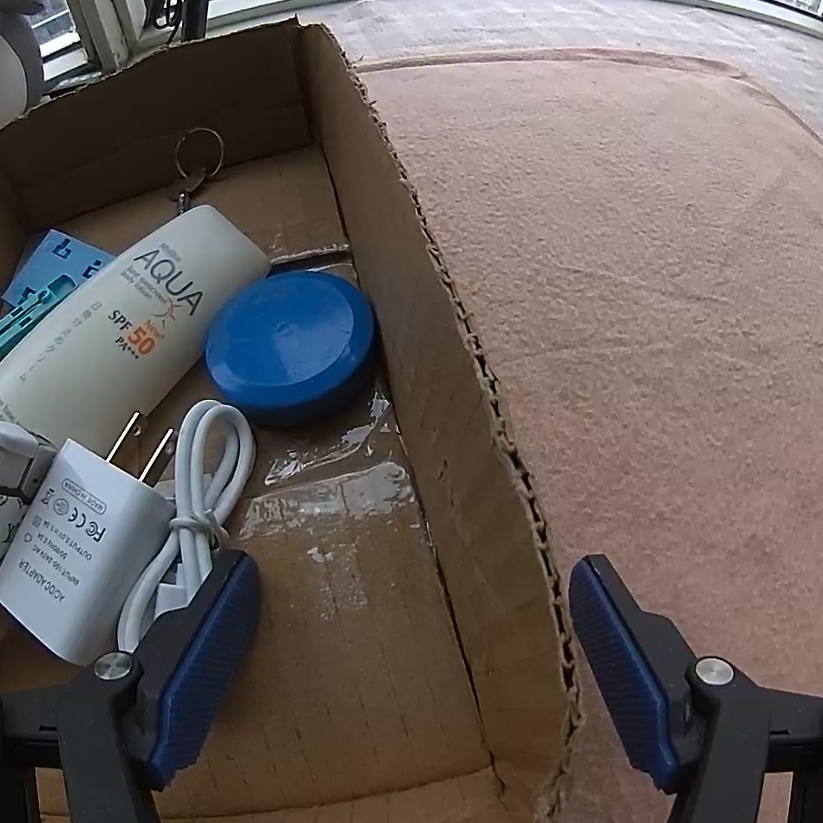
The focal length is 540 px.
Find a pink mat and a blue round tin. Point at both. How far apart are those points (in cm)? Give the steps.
Pink mat: at (758, 340), depth ~ 15.9 cm
Blue round tin: at (290, 349), depth ~ 14.1 cm
Offset in the image plane ~ 15.5 cm
Depth offset = 15.9 - 14.1 = 1.8 cm
Total distance = sqrt(offset in the image plane**2 + depth offset**2) = sqrt(15.5**2 + 1.8**2) = 15.6 cm
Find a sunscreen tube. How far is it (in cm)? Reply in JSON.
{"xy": [125, 349], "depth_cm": 13.3}
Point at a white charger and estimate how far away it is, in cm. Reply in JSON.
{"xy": [81, 539], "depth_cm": 10.1}
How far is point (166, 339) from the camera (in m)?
0.140
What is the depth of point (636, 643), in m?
0.081
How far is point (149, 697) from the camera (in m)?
0.066
